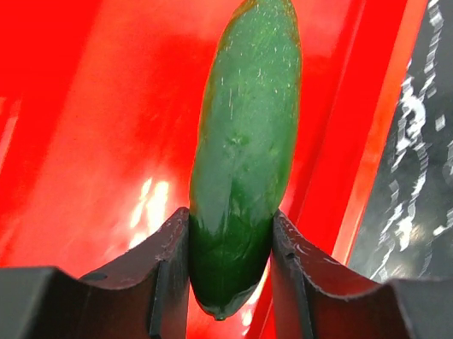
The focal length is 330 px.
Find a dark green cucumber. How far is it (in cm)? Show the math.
Pixel: (244, 138)
Opposite edges: (197, 146), (291, 160)
Size in the image = √((291 − 197)² + (160 − 146)²) = 95 px
Physical size ≈ 3.6 cm
Depth = focal length × physical size ÷ size in the image = 330 × 3.6 ÷ 95 = 12.5 cm
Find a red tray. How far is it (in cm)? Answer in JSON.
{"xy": [66, 105], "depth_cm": 27.9}
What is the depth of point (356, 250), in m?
0.289
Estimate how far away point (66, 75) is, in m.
0.281
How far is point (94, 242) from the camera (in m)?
0.276
